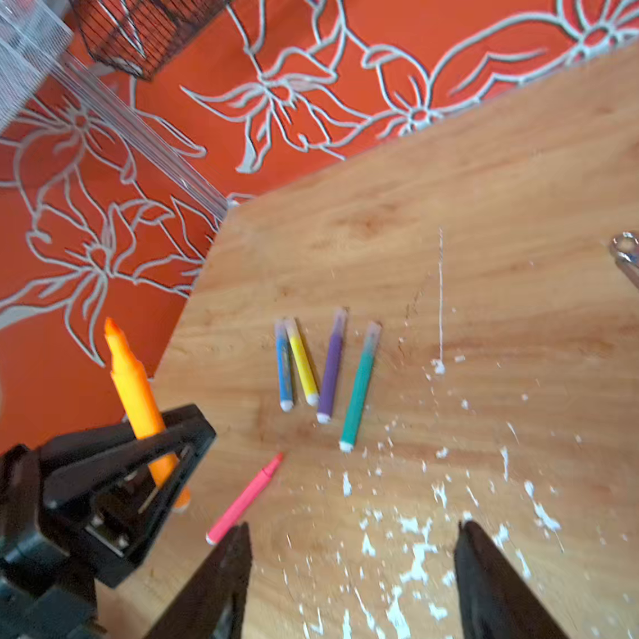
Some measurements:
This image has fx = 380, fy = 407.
Operator: To drag a cursor across this photo from the green pen at pixel [358, 391] to the pink pen at pixel [244, 499], which way would you move the mouse, left or right?
Robot: left
Operator: Suppose you tipped the photo onto its side so its top edge faced right. Which of the yellow pen at pixel [302, 364] or the pink pen at pixel [244, 499] would sit nearer the right edge?
Robot: the yellow pen
Operator: If the camera were pointing due south, would the pink pen at pixel [244, 499] be west or east of the green pen at pixel [358, 391]?
Robot: east
